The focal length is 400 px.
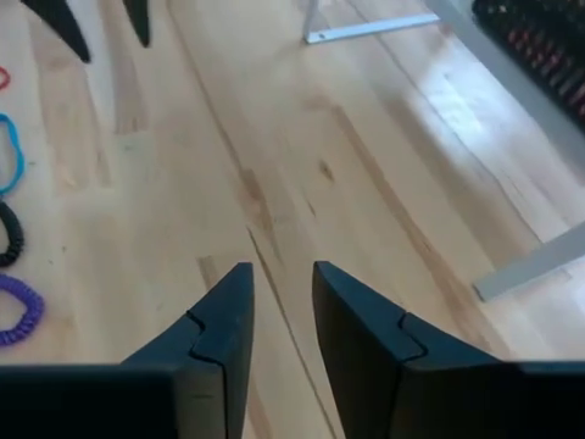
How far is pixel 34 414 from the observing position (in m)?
0.03

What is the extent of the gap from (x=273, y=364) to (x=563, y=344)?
216 mm

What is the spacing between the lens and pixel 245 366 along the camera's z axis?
78mm

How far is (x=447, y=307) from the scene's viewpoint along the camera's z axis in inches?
12.01

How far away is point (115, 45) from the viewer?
1.218 feet

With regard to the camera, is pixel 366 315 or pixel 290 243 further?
pixel 290 243

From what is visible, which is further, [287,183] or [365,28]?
[365,28]

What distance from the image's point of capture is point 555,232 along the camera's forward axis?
0.36 m

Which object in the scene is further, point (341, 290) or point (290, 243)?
point (290, 243)

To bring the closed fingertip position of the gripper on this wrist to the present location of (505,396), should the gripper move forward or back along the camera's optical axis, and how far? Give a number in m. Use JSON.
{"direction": "back", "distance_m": 0.068}

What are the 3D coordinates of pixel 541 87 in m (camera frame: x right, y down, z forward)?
(0.132, -0.071, 0.224)

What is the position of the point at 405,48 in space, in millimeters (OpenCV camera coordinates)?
(123, -189, 449)

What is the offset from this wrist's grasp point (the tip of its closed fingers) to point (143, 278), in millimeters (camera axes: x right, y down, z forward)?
(-104, 23, 159)

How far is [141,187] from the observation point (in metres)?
0.30

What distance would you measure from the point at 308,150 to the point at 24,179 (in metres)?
0.23

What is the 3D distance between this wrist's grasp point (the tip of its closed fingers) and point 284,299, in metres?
0.18

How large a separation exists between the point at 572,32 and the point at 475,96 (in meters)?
0.25

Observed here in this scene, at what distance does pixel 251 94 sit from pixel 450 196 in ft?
0.66

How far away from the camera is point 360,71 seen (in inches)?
16.40

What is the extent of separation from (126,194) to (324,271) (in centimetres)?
24.0

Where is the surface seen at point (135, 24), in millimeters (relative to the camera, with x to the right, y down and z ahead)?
(-88, -109, 213)

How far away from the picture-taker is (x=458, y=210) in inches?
13.85

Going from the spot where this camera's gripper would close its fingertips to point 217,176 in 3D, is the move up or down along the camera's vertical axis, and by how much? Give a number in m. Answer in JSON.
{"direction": "up", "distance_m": 0.053}

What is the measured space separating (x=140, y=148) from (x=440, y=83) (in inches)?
12.27

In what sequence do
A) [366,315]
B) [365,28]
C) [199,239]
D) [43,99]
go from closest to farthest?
[366,315] < [199,239] < [43,99] < [365,28]

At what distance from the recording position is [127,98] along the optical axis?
343mm

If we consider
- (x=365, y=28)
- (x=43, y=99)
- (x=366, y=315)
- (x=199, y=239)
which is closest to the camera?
(x=366, y=315)
